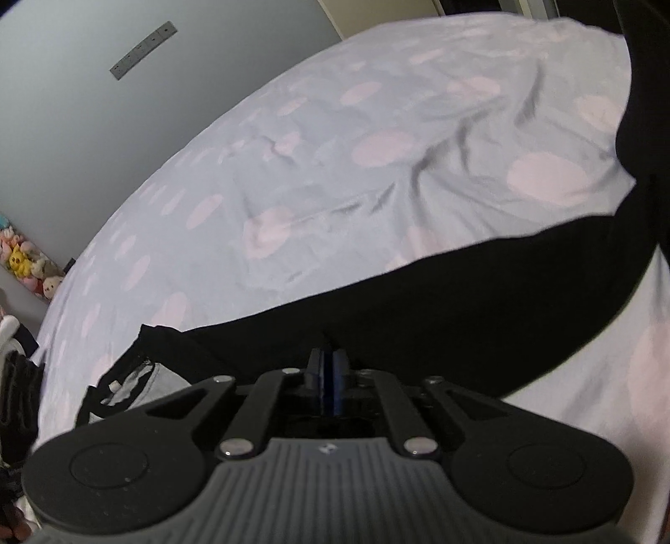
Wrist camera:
From the lens, the spot at pixel (x=476, y=220) is about 20.9 centimetres away.
The camera is separated from the spot at pixel (x=559, y=245) by 16.1 centimetres.
The depth of the spot at pixel (x=163, y=109) is 142.7 centimetres.
Between the spot at pixel (x=78, y=245) and the spot at pixel (x=515, y=110), the one that comes first in depth is the spot at pixel (x=515, y=110).
Between the spot at pixel (x=194, y=259) and the spot at pixel (x=417, y=163), the one lying at greater depth is the spot at pixel (x=194, y=259).
